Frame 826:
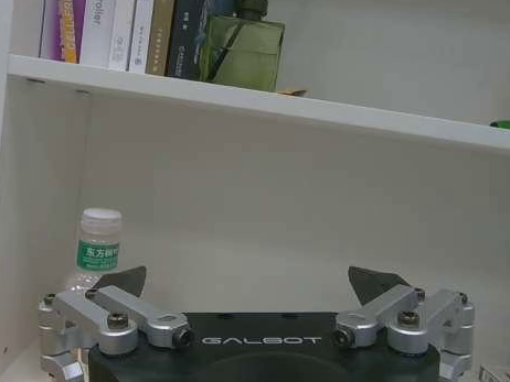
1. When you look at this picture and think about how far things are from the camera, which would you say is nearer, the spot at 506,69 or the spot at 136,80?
The spot at 136,80.
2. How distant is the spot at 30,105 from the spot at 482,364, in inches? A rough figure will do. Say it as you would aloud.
Twenty-eight inches.
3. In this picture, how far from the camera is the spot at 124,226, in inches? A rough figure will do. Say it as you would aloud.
Twenty-two inches.
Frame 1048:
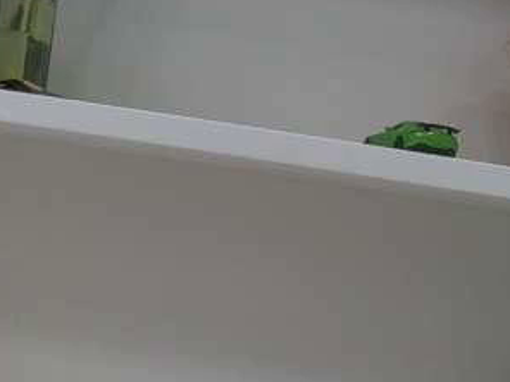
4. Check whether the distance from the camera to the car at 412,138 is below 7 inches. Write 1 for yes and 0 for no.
0
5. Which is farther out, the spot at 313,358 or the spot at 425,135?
The spot at 313,358.
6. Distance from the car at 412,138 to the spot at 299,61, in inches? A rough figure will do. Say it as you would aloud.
Eight inches.
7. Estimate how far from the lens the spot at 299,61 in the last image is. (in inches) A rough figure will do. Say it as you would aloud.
Twenty-two inches.
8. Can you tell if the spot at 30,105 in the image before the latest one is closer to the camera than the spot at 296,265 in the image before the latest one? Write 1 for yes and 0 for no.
1
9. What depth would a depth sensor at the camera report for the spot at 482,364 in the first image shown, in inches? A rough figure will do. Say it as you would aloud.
Twenty-five inches.
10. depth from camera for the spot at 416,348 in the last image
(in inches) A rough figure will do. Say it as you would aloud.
Twenty-two inches.
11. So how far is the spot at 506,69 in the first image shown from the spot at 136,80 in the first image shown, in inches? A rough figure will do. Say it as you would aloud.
Twenty inches.
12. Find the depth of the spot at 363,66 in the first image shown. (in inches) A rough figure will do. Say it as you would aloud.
Twenty-two inches.
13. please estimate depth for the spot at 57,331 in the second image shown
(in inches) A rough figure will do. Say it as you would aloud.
Twenty-one inches.
